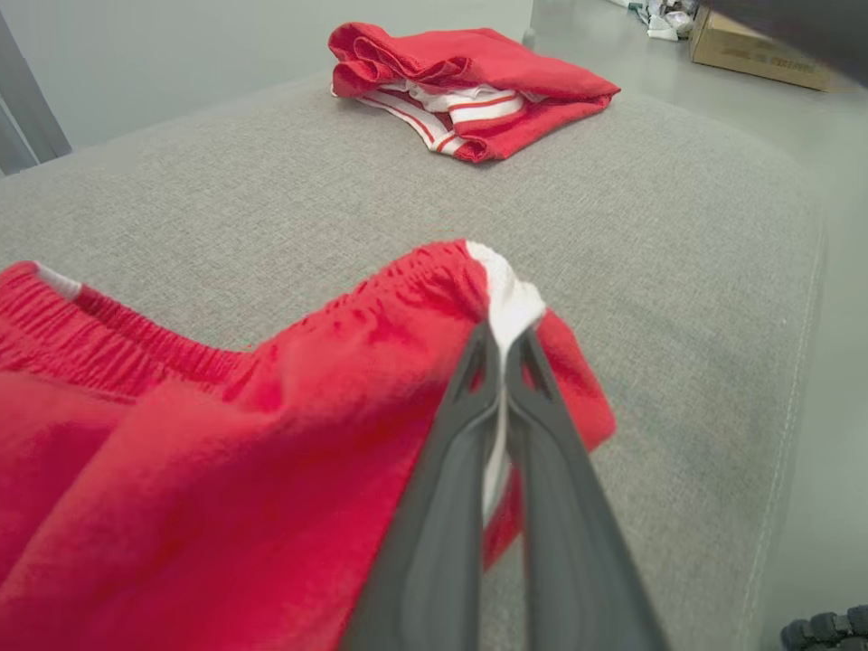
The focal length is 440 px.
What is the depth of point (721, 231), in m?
0.321
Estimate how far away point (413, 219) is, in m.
0.265
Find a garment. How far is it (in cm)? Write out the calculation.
Position in the image: (485, 96)
Endpoints: (332, 35), (552, 128)
Span in pixels = √((552 − 332)² + (128 − 35)²) = 239 px
Actual span ≈ 19.5 cm
Distance from the camera = focal length × actual span / span in pixels = 440 × 19.5 / 239 = 35.9 cm
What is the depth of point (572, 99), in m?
0.403
